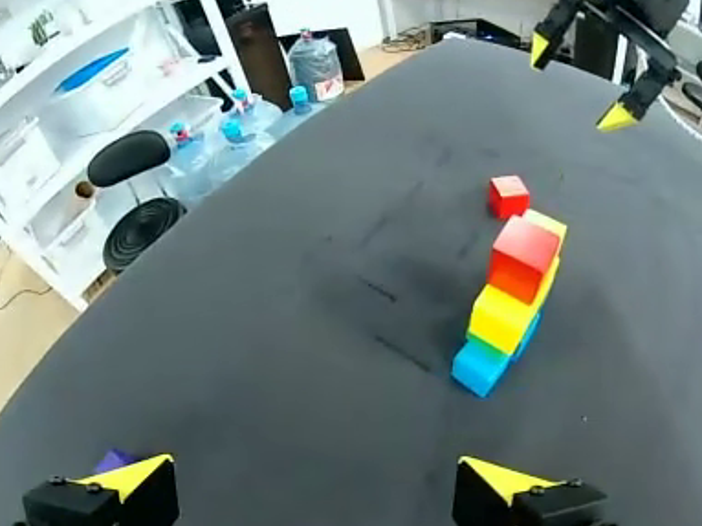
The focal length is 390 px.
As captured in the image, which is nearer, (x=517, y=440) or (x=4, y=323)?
(x=517, y=440)

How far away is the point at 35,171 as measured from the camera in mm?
979

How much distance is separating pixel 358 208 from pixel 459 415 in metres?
0.228

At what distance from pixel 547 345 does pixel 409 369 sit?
0.368 ft

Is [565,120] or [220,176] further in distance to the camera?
[220,176]

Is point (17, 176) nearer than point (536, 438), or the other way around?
point (536, 438)

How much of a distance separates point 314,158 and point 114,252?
2.900 ft

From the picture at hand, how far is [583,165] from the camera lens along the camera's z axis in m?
0.401

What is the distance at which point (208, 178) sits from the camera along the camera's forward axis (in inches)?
48.66

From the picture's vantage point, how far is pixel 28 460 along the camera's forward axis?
0.820ft

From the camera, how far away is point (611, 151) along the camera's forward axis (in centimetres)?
41.8

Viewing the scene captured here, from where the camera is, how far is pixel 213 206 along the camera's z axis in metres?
0.436

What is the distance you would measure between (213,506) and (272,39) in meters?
1.976

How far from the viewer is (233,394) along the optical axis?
0.918 feet

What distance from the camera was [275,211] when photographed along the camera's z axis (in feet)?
1.347

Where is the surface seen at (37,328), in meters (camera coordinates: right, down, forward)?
(-1.454, 0.251, 1.346)

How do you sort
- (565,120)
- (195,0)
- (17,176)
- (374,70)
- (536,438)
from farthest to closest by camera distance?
1. (374,70)
2. (195,0)
3. (17,176)
4. (565,120)
5. (536,438)

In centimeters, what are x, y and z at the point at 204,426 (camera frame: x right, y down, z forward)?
(-11.4, 12.5, 26.5)

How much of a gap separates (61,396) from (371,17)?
3036 mm

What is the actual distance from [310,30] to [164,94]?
997mm

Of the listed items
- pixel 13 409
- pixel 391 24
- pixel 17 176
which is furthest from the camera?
pixel 391 24

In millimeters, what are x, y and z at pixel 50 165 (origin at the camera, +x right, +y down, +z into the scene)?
(-1024, -391, 1022)

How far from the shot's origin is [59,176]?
104.3cm
